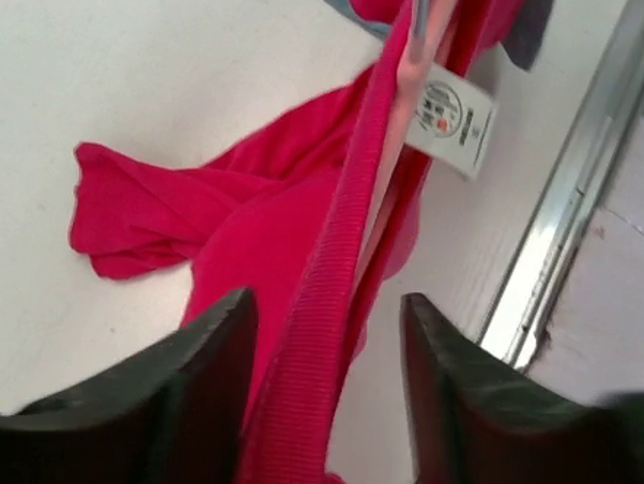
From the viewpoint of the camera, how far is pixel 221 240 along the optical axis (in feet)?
1.350

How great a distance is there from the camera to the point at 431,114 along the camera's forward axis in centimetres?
16.2

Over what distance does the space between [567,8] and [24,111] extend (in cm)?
47.9

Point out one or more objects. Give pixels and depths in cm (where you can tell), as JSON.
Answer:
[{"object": "white label", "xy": [447, 122], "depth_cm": 16.3}, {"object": "hanger", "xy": [400, 103]}]

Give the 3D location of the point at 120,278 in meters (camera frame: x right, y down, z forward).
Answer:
(-0.153, 0.028, 0.444)

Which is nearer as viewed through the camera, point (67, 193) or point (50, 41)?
point (67, 193)

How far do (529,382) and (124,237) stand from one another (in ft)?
1.275

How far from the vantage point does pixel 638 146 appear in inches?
17.99

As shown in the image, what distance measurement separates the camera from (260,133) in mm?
469

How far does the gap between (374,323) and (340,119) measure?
171 mm

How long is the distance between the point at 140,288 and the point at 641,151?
0.416 metres

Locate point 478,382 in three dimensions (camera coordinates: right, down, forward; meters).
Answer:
(0.024, 0.021, 0.086)

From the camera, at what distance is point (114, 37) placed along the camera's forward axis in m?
0.506

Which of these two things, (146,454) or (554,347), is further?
(554,347)

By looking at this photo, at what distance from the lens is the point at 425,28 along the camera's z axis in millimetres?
136

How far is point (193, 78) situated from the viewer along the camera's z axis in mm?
492

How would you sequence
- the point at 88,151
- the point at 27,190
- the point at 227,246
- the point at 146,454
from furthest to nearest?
1. the point at 27,190
2. the point at 88,151
3. the point at 227,246
4. the point at 146,454

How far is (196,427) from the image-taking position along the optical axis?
0.096 meters
